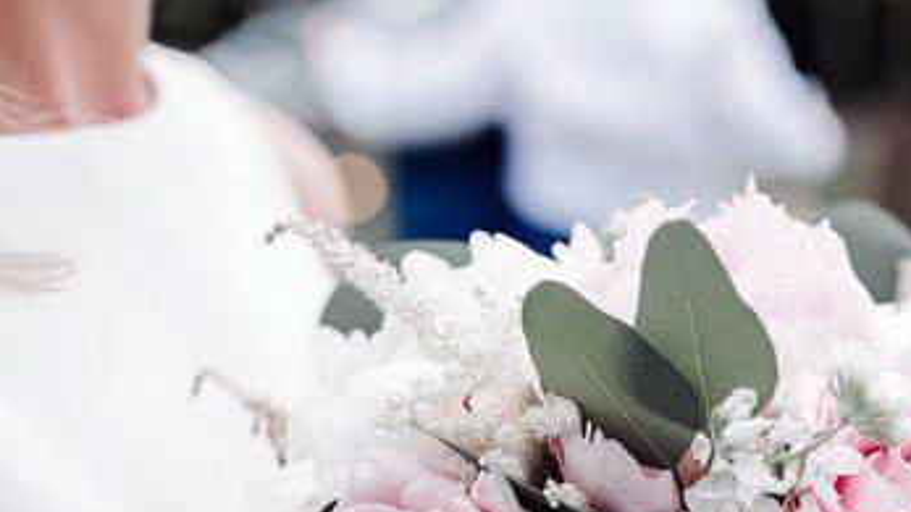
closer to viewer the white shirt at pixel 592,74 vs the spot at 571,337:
spot at 571,337
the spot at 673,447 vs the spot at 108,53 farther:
spot at 108,53
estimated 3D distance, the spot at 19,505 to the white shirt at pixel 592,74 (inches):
60
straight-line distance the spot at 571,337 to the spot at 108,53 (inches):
11
